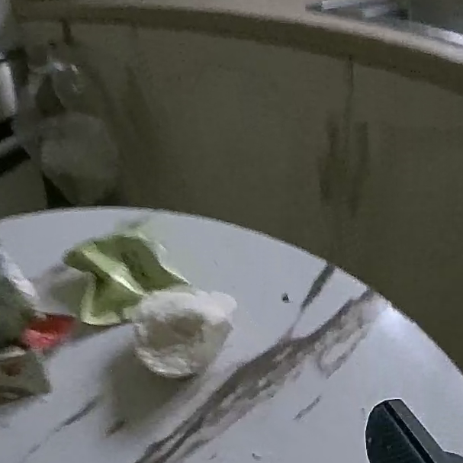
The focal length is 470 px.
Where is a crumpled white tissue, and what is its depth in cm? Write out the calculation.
Location: (178, 331)
Edges: (133, 332), (230, 332)
Size in pixels = 230 - 133 = 97 px
Physical size ≈ 5.5 cm
Depth = focal length * physical size / size in pixels = 470 * 5.5 / 97 = 26.6 cm
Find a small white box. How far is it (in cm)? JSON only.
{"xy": [7, 373], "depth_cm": 25.7}
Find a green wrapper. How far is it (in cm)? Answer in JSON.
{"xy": [121, 274], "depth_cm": 31.8}
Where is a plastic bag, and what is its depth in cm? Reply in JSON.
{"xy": [79, 144], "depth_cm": 80.5}
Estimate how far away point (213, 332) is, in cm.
25.2
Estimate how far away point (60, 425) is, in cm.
25.0
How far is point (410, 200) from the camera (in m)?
0.57
